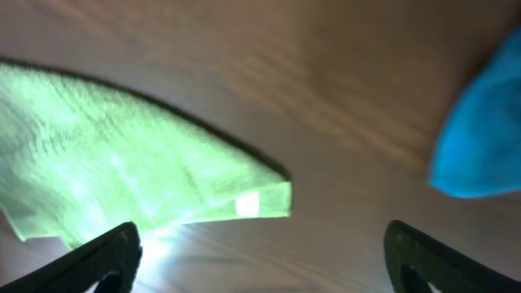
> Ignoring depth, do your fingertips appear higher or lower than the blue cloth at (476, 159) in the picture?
lower
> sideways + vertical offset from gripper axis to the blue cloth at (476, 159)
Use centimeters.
right: 24.6 centimeters; down: 6.7 centimeters
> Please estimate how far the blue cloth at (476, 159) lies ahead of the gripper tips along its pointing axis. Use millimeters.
192 millimeters
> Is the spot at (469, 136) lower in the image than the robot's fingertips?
no
